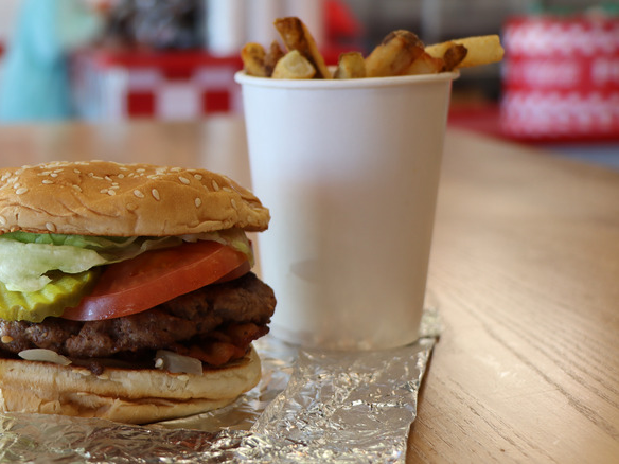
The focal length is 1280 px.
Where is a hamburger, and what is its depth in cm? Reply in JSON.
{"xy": [101, 291], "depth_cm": 44.2}
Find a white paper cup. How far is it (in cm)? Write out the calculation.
Pixel: (346, 201)
Edges: (346, 81), (348, 348)
Span in pixels = √((348 − 346)² + (348 − 81)²) = 267 px
Real span ≈ 10.1 cm
Depth = focal length × real span ÷ span in pixels = 1280 × 10.1 ÷ 267 = 48.4 cm
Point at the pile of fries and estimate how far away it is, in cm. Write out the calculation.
Pixel: (359, 66)
Edges: (241, 55), (503, 53)
Span in pixels = √((503 − 241)² + (55 − 53)²) = 262 px
Real span ≈ 9.5 cm
Depth = focal length × real span ÷ span in pixels = 1280 × 9.5 ÷ 262 = 46.4 cm
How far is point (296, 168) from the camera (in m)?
0.48
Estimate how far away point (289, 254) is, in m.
0.50
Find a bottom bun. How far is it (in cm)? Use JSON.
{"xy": [85, 387], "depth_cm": 43.8}
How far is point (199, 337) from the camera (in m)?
0.46
